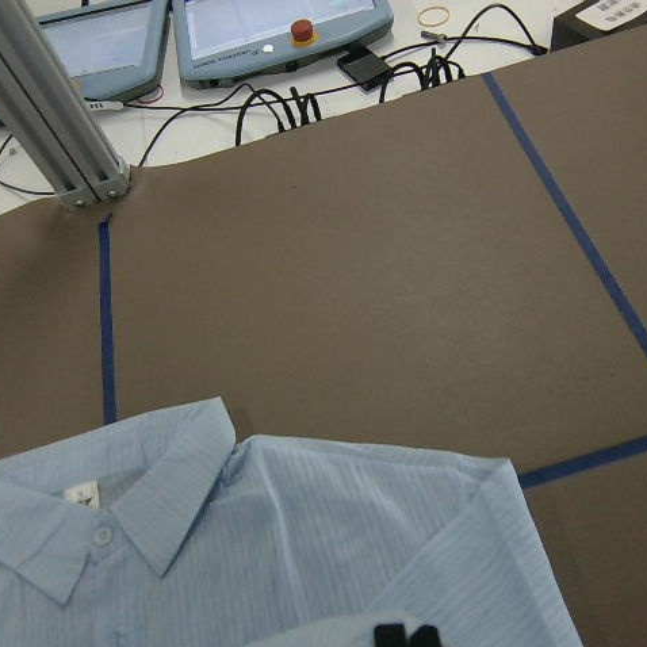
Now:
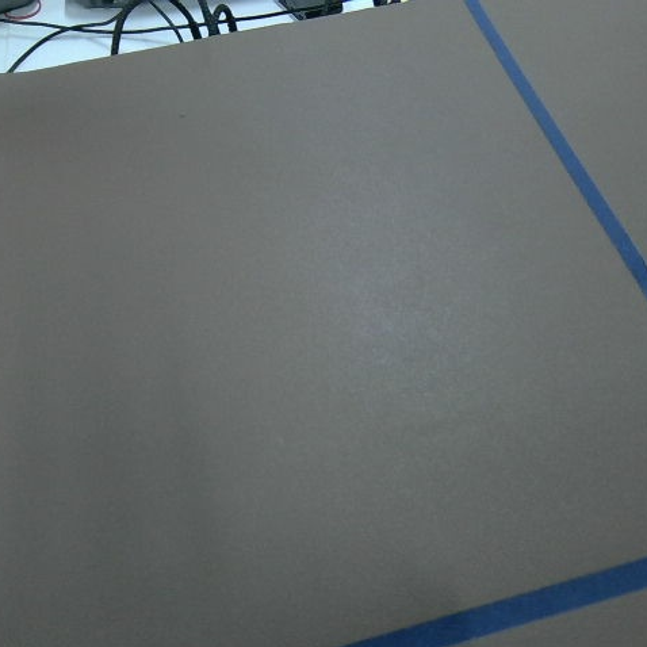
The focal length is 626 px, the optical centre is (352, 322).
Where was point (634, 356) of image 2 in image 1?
[599, 332]
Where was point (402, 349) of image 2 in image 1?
[451, 336]
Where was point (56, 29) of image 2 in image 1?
[178, 110]
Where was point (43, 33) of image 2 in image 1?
[169, 114]
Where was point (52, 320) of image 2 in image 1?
[232, 329]
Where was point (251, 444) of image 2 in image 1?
[362, 397]
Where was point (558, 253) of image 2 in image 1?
[551, 267]
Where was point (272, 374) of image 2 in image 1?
[371, 355]
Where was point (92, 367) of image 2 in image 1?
[262, 357]
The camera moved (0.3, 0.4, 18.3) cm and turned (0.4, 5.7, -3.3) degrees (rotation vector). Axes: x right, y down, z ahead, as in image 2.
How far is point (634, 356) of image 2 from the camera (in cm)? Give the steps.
Same point in image 1: (599, 332)
Lens distortion: small
Corrected for the turn = (599, 332) rotated by (-0.4, -5.7, 3.3) degrees = (529, 348)
Shift in x = 529 - 634 = -105 px
Pixels from centre = 529 - 352 = 177 px
Depth = (focal length · move right - pixels from centre · move ahead) / shift = (626 · 0.3 - 177 · 18.3) / (-105) = (187.8 - 3239.1) / (-105) = -3051.3 / (-105) = 29.1 cm
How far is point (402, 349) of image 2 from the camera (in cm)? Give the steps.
Same point in image 1: (451, 336)
Lens distortion: small
Corrected for the turn = (451, 336) rotated by (-0.4, -5.7, 3.3) degrees = (387, 344)
Shift in x = 387 - 402 = -15 px
Pixels from centre = 387 - 352 = 35 px
Depth = (focal length · move right - pixels from centre · move ahead) / shift = (626 · 0.3 - 35 · 18.3) / (-15) = (187.8 - 640.5) / (-15) = -452.7 / (-15) = 30.2 cm
